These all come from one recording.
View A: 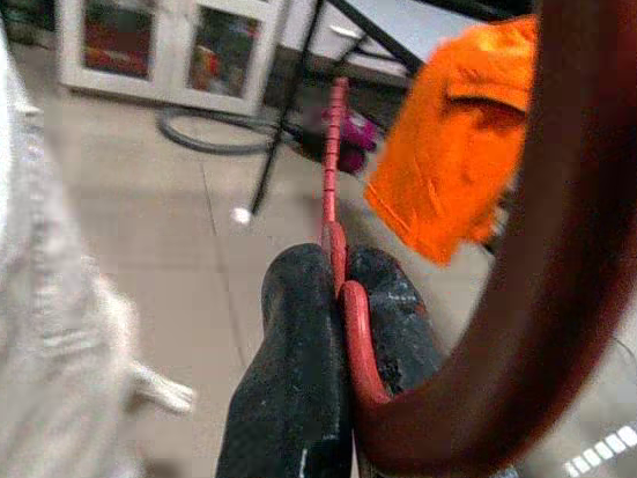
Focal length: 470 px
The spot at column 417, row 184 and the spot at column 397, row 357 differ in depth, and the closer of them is the spot at column 397, row 357.
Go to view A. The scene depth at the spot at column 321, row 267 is 0.09m.
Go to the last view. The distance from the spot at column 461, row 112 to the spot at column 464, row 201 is 0.11m.
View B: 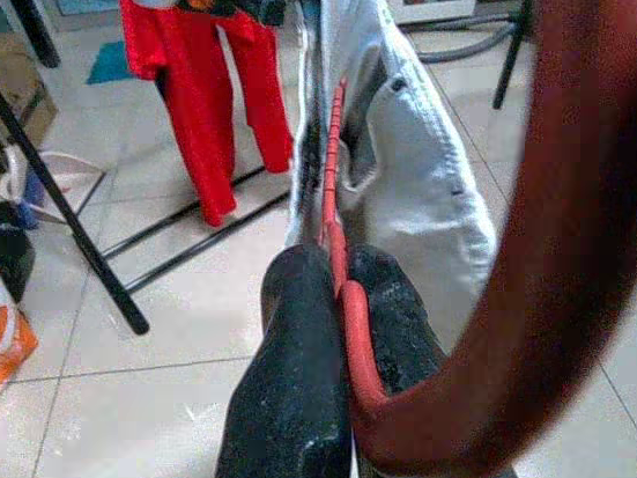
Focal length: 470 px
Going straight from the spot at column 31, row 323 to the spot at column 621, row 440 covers 1.23m.
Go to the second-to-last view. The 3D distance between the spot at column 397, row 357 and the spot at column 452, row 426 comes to 0.01m.
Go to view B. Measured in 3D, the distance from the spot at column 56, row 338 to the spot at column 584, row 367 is 1.19m.
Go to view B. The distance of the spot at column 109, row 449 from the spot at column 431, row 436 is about 0.95m.
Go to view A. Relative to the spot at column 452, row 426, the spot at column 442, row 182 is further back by 0.56m.
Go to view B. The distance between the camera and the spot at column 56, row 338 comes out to 1.04m.
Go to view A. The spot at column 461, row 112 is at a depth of 0.60m.
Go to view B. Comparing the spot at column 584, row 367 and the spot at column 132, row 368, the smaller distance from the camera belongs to the spot at column 584, row 367.
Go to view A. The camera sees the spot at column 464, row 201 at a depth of 0.62m.
